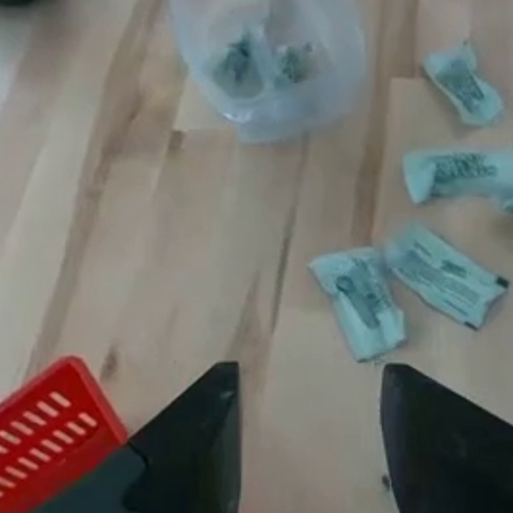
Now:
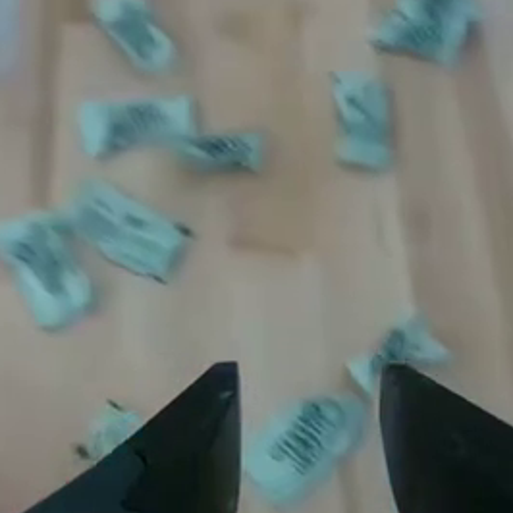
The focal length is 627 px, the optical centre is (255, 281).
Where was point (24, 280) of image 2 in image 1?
[343, 310]
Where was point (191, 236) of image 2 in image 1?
[509, 288]
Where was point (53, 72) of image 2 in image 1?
[382, 122]
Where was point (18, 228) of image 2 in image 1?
[341, 262]
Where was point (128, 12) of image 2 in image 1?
[456, 67]
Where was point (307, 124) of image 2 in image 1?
out of view
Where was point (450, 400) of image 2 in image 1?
on the gripper
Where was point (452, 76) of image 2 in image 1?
out of view
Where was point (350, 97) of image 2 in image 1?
out of view
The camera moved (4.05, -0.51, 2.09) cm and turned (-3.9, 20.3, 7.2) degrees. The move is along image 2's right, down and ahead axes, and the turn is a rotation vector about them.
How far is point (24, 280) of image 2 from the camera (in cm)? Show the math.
Match in image 1: (343, 310)
Lens distortion: small
With the camera's turn undone = (343, 310) rotated by (3.9, -20.3, -7.2) degrees = (119, 270)
Disparity in x = 119 - 24 = 95 px
Pixels from centre = 119 - 255 = -136 px
Depth = (focal length * move right - pixels from centre * move ahead) / disparity = (627 * 4.05 - (-136) * 2.09) / 95 = (2539.35 - (-284.24)) / 95 = 2823.59 / 95 = 29.7 cm
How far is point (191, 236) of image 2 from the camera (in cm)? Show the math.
Match in image 1: (509, 288)
Lens distortion: small
With the camera's turn undone = (509, 288) rotated by (3.9, -20.3, -7.2) degrees = (271, 230)
Disparity in x = 271 - 191 = 80 px
Pixels from centre = 271 - 255 = 16 px
Depth = (focal length * move right - pixels from centre * move ahead) / disparity = (627 * 4.05 - 16 * 2.09) / 80 = (2539.35 - 33.44) / 80 = 2505.91 / 80 = 31.3 cm
